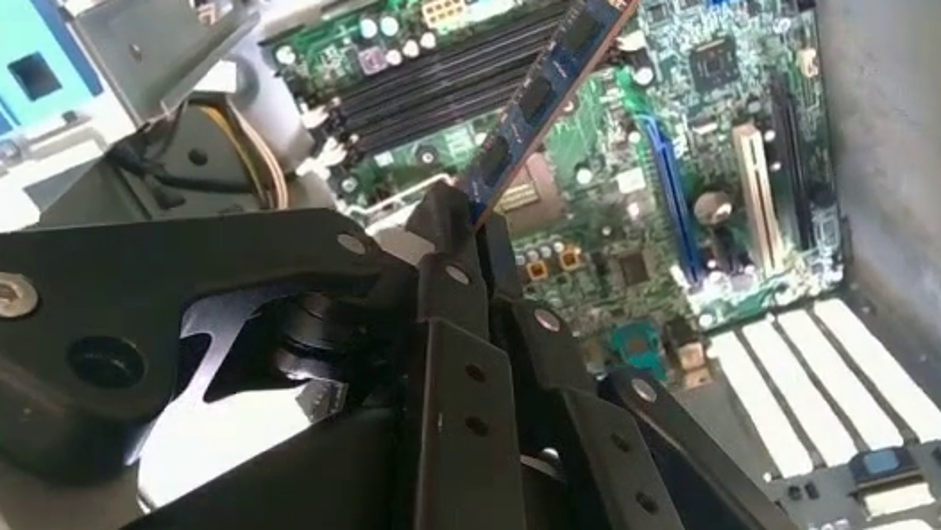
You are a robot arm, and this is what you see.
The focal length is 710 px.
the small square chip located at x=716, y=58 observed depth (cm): 33.8
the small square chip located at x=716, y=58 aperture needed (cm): 2.2
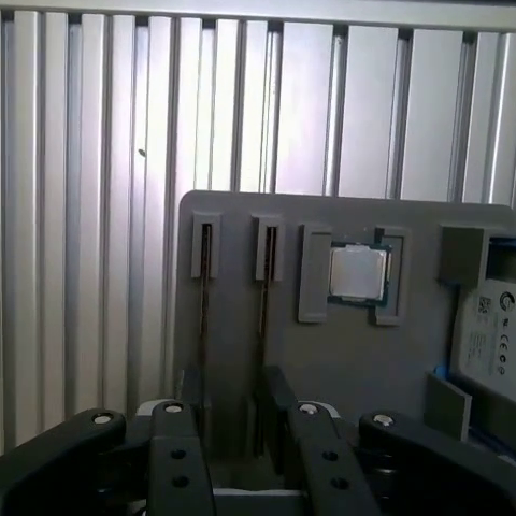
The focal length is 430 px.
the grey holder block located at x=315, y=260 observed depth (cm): 25.1
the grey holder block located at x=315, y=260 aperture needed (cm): 1.7
